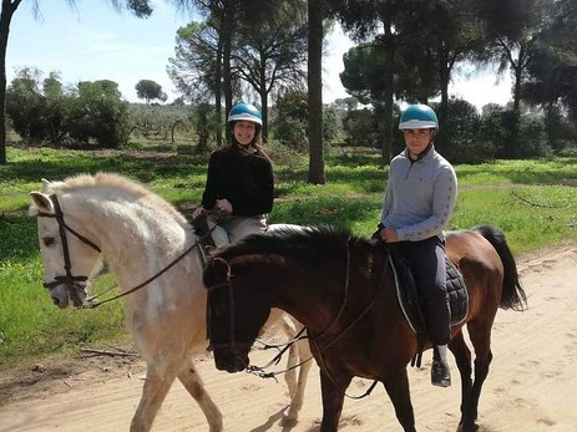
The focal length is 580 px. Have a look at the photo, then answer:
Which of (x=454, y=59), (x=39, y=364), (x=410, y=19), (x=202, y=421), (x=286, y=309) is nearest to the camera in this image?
(x=286, y=309)

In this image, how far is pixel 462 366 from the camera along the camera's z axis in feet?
15.3

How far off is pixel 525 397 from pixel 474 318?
4.04ft

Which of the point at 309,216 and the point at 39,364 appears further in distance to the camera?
the point at 309,216

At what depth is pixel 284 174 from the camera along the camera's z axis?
22893 millimetres

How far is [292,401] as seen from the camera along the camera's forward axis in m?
4.84

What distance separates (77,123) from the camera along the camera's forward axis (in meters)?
39.2

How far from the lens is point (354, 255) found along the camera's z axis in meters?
3.64

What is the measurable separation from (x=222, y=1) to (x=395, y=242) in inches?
1013

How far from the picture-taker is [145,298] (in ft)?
12.8

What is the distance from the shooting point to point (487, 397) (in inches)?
204

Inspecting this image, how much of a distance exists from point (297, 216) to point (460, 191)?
26.6 ft

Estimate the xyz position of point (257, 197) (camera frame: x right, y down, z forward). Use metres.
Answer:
(-0.26, -0.15, 4.88)

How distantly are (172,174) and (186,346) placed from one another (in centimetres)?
1848

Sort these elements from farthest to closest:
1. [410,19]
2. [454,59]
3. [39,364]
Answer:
[454,59], [410,19], [39,364]

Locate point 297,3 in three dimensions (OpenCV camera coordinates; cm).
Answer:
(42, -948, 2616)

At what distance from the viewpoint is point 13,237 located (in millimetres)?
10837

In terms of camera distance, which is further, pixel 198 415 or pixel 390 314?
pixel 198 415

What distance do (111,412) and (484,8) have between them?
30172mm

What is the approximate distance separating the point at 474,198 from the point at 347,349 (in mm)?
14375

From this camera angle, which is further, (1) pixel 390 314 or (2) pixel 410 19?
(2) pixel 410 19

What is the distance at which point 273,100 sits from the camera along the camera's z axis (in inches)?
1696

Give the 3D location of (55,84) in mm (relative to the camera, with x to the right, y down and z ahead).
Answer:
(-15497, -8774, 39996)
